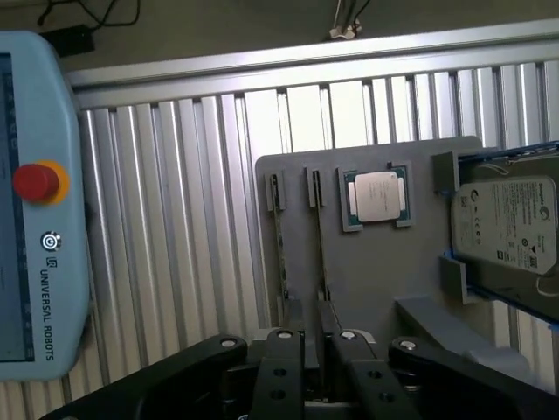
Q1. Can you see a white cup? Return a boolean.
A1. False

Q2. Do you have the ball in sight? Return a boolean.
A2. False

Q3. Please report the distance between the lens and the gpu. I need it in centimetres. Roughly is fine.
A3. No gpu in view, so I can't say.

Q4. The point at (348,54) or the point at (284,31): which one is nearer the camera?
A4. The point at (348,54).

